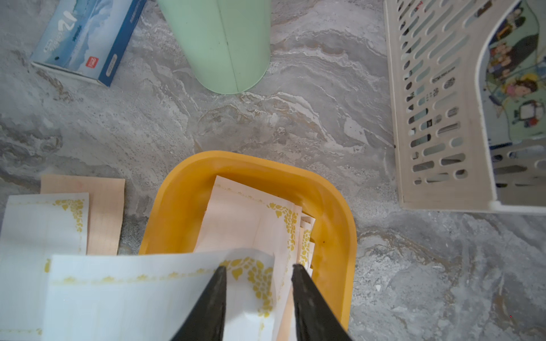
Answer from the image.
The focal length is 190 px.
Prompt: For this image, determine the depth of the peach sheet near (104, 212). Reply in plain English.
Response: In this image, the depth of the peach sheet near (104, 212) is roughly 222 mm.

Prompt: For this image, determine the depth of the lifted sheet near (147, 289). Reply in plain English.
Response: In this image, the depth of the lifted sheet near (147, 289) is roughly 81 mm.

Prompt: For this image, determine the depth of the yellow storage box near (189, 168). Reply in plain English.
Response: In this image, the depth of the yellow storage box near (189, 168) is roughly 169 mm.

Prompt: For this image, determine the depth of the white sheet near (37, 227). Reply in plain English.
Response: In this image, the depth of the white sheet near (37, 227) is roughly 221 mm.

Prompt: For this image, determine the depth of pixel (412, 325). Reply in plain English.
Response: In this image, the depth of pixel (412, 325) is roughly 192 mm.

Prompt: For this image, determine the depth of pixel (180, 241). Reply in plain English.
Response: In this image, the depth of pixel (180, 241) is roughly 192 mm.

